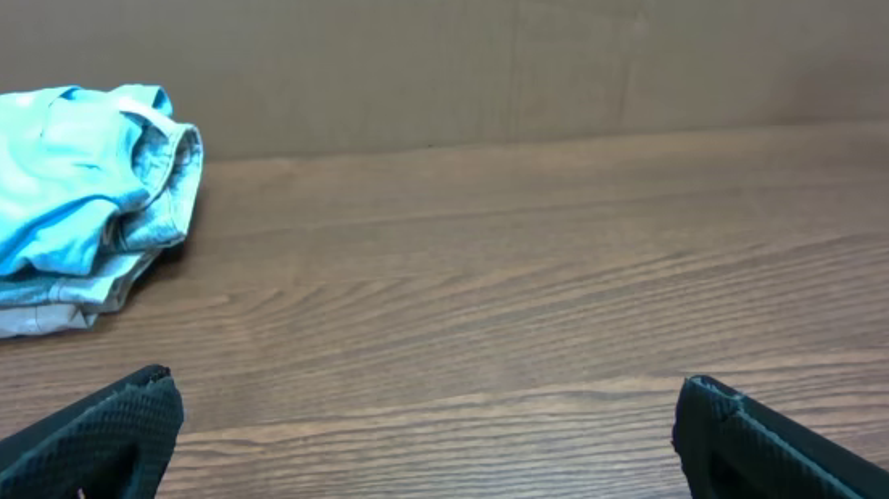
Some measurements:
How far the fingers are from the folded light sky-blue T-shirt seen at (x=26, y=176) in millimetres? Digits only. 386
